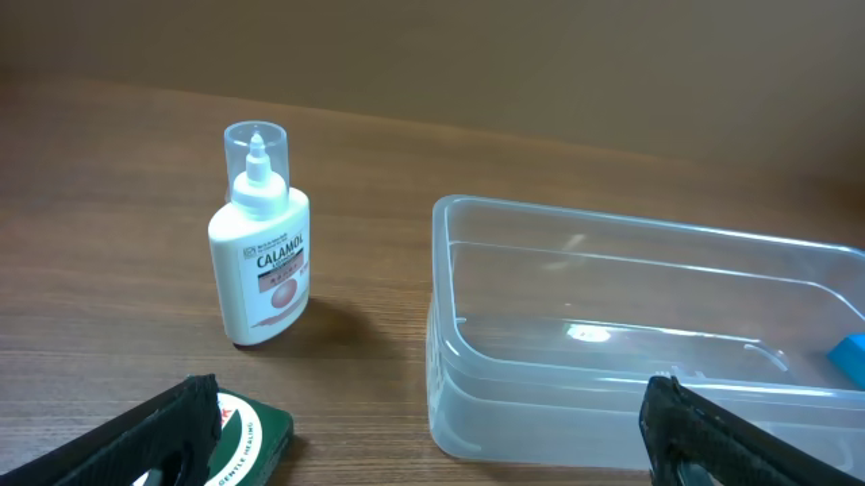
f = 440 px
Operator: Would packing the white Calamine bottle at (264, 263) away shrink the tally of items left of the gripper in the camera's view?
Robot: Yes.
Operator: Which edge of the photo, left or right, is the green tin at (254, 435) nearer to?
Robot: Left.
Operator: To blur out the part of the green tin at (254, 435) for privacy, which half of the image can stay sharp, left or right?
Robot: Right.
